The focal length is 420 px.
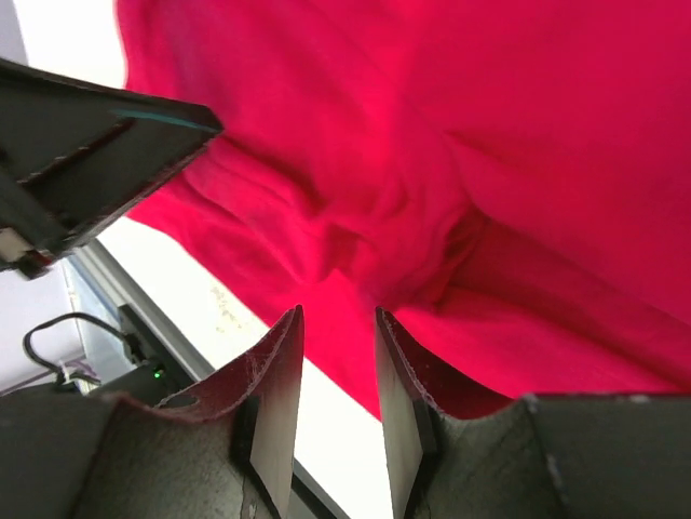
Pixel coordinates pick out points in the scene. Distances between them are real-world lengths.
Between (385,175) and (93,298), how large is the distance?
0.50m

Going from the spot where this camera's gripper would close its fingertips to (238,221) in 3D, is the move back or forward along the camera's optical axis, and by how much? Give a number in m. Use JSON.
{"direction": "forward", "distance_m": 0.068}

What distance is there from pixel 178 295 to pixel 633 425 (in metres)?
0.34

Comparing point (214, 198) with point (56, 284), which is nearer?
point (214, 198)

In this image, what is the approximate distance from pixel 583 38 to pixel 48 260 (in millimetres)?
176

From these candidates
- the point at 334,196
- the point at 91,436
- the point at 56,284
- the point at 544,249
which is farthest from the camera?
the point at 56,284

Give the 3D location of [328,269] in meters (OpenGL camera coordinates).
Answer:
(-0.006, -0.004, -0.164)

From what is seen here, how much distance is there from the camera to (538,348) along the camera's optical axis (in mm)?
128

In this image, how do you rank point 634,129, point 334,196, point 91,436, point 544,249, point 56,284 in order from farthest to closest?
point 56,284
point 334,196
point 544,249
point 634,129
point 91,436

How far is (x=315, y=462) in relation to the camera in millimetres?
268

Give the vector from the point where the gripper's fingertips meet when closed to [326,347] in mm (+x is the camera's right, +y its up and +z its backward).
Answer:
(-6, -21, -54)

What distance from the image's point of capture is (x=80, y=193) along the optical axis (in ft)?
0.50

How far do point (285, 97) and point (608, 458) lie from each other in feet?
0.52

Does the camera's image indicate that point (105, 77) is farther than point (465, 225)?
Yes

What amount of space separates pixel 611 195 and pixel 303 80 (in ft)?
0.35

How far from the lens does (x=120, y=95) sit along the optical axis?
160 millimetres

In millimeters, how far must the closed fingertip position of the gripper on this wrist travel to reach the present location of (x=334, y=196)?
45

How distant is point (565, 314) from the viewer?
12.1 centimetres

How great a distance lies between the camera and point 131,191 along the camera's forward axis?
6.25 inches

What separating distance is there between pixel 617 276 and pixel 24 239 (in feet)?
0.58

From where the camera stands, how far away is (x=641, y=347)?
4.39 inches

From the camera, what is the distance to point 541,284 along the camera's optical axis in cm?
12.3

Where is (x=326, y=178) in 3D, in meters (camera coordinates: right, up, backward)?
(-0.006, 0.031, -0.160)

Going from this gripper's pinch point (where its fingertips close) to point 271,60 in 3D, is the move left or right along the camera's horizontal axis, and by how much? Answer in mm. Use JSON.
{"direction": "left", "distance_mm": 26}

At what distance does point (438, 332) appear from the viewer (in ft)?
0.48

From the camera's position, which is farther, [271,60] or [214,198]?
[214,198]

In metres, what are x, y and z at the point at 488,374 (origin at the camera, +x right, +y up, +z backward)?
(0.050, -0.039, -0.144)
